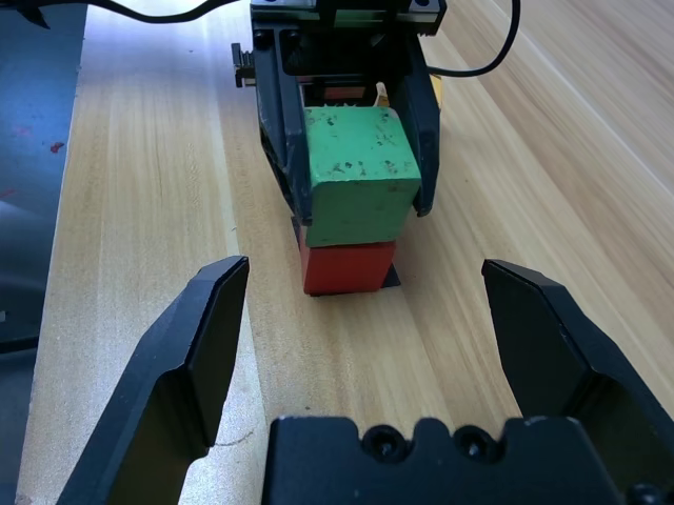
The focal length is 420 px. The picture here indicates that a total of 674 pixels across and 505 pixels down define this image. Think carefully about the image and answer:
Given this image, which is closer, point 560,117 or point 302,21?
point 302,21

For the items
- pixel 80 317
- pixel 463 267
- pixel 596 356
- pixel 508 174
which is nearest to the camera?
pixel 596 356

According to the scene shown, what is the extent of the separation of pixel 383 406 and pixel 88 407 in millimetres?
123

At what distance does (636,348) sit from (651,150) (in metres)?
0.193

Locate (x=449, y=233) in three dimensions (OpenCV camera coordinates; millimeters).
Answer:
(71, -12, 251)

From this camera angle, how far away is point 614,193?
0.292 m

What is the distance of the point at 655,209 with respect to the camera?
28.7cm

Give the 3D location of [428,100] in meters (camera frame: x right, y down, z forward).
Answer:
(0.039, -0.061, 0.167)

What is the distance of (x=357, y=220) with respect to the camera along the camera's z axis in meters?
0.165

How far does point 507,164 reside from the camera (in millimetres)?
296

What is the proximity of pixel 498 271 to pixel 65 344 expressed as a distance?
0.180m

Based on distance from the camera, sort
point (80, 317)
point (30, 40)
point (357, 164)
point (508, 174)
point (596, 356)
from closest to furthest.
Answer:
point (596, 356) < point (357, 164) < point (80, 317) < point (508, 174) < point (30, 40)

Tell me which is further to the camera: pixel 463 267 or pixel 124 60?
pixel 124 60

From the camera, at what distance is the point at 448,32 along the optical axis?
0.399m

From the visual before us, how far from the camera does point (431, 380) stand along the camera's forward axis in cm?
19.5

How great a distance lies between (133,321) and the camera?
0.631 ft

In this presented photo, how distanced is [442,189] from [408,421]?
151 millimetres

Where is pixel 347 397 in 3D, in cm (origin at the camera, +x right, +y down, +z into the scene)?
(0.7, 6.4, 18.5)

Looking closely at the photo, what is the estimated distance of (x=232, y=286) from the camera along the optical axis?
0.110 m

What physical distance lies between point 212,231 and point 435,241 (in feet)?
0.419

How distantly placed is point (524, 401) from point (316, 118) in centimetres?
12.0

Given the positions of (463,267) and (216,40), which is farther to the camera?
(216,40)

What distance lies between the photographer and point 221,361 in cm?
10.0
